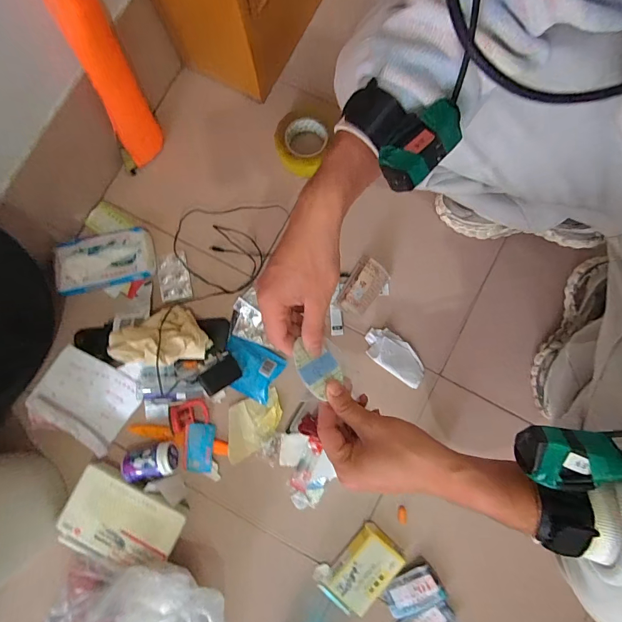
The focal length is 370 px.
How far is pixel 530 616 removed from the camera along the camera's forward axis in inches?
24.14

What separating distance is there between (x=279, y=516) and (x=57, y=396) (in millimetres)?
440

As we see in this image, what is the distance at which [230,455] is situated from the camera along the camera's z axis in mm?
652

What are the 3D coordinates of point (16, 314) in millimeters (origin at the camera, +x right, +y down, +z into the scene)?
(-506, 5, 632)

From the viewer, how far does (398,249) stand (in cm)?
71.1

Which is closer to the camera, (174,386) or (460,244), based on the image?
(174,386)

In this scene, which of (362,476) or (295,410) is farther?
(295,410)

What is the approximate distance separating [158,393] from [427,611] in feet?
1.93

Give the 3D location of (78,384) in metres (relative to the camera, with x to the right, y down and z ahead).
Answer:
(-0.402, 0.126, 0.639)

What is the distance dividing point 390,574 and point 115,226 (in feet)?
2.62

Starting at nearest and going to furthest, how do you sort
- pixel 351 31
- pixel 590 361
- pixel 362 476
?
pixel 362 476 → pixel 590 361 → pixel 351 31

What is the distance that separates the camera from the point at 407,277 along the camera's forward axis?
0.71 metres

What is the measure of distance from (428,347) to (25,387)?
0.74m

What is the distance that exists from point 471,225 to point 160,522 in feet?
2.48

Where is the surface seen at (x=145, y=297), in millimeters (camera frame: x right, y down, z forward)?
(-317, -27, 709)

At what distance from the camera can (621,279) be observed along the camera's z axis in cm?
44.0

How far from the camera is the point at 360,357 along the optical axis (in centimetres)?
69.9

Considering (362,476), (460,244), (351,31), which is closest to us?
(362,476)

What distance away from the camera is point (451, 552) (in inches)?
26.72

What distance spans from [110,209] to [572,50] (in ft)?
2.41

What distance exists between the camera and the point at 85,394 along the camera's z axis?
2.118ft

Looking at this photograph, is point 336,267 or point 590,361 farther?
point 590,361

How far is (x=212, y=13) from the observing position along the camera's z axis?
1.902 feet
